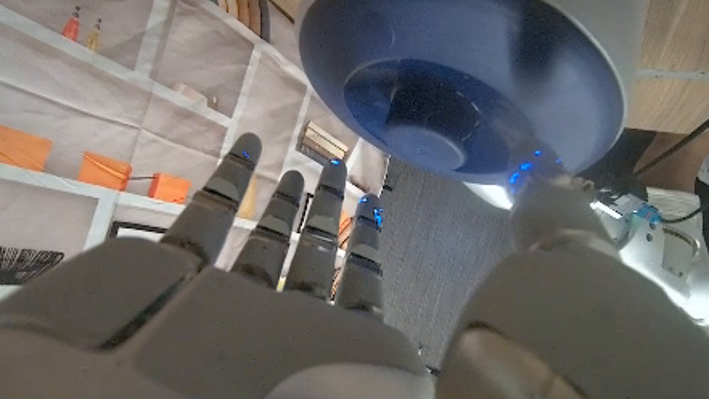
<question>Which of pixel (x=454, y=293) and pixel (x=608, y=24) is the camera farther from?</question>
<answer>Pixel (x=454, y=293).</answer>
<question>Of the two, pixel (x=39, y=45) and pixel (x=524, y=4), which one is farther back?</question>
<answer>Pixel (x=39, y=45).</answer>
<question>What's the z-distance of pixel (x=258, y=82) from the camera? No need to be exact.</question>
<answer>Approximately 68 cm.</answer>
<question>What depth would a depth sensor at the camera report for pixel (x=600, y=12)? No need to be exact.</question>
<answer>Approximately 13 cm.</answer>
